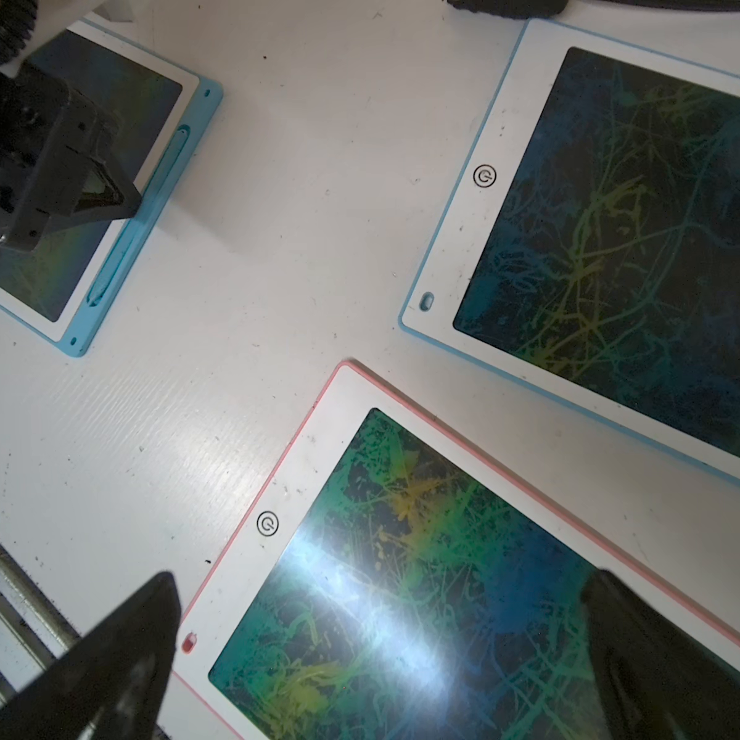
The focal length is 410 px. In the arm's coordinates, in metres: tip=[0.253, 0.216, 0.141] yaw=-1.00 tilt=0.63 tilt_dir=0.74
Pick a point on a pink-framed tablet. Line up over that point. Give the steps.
Pink-framed tablet: pixel (385, 612)
Where the gripper would land: (401, 507)
Gap right in the image: about -0.009 m
Gap up in the image: about -0.050 m
Image right, in the arm's axes = (cos(yaw), sin(yaw)) = (cos(-1.00), sin(-1.00)) = (0.540, -0.841)
Image up, in the arm's axes = (-sin(yaw), cos(yaw)) = (0.841, 0.540)
Move = gap right * image right + gap up * image up = -0.009 * (0.540, -0.841) + (-0.050) * (0.841, 0.540) = (-0.047, -0.019) m
New position = tip + move = (0.253, 0.216) + (-0.047, -0.019) = (0.206, 0.197) m
Length of the move = sqrt((-0.047)^2 + (-0.019)^2) = 0.051 m
Lined up already (within 0.02 m)? 0.051 >= 0.02, so no
